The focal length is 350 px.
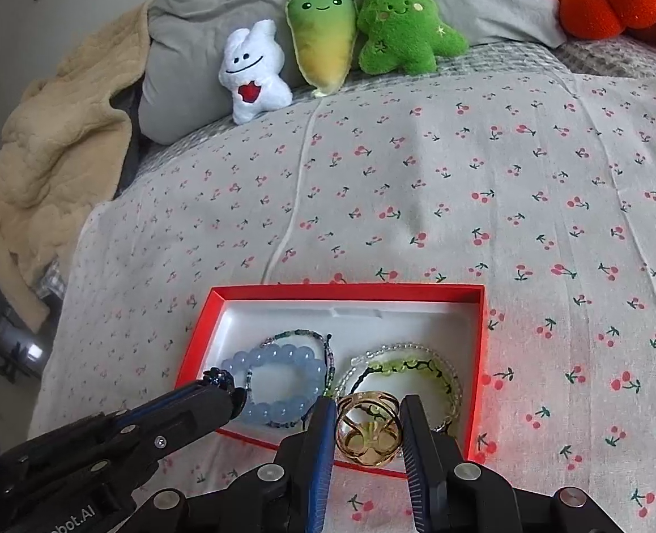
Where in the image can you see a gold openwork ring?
(368, 432)

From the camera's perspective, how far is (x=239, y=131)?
17.77 inches

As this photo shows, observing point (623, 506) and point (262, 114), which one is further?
point (262, 114)

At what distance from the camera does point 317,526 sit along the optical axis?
64mm

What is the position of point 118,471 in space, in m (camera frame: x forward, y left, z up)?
(0.082, 0.070, -0.061)

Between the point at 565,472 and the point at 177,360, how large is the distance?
302 mm

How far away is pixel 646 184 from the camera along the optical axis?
197mm

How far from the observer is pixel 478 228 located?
0.799 feet

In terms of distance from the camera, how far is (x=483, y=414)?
166mm

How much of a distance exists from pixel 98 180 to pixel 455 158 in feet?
2.602

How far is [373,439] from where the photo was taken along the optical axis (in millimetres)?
114

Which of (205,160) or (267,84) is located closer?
(205,160)

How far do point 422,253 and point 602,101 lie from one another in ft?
0.897

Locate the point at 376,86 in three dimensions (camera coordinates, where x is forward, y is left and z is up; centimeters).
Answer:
(46.9, -6.3, 27.1)

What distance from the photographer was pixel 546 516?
0.170 ft

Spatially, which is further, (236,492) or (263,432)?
(263,432)

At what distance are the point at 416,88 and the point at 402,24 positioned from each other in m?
0.160

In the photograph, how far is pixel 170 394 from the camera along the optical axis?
143 millimetres
